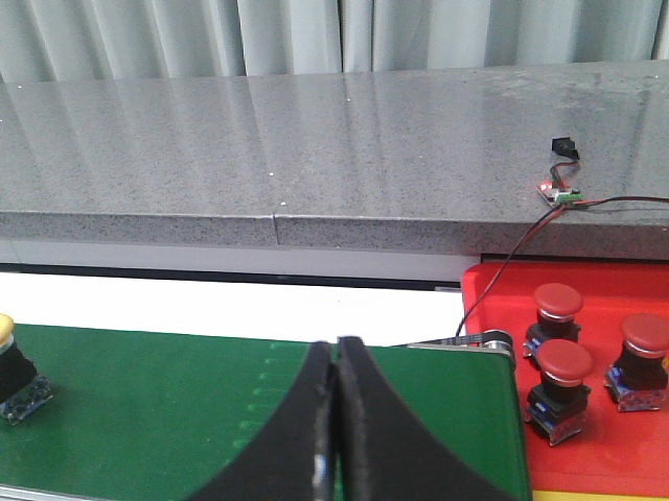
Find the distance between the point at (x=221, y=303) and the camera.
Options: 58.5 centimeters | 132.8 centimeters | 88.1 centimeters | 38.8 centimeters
58.5 centimeters
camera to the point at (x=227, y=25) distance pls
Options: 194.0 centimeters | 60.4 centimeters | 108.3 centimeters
108.3 centimeters
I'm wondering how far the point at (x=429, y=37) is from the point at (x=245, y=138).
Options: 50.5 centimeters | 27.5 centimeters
50.5 centimeters
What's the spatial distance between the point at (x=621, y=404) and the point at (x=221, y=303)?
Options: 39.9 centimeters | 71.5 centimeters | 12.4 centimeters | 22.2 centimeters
39.9 centimeters
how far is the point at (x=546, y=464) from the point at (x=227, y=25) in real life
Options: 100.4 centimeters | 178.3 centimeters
100.4 centimeters
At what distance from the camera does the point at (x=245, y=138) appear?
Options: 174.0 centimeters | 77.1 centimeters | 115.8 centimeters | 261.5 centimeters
77.1 centimeters
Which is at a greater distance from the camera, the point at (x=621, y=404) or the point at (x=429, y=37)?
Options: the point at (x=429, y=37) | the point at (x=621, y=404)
the point at (x=429, y=37)
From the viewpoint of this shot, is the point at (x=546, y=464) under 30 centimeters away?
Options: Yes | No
No
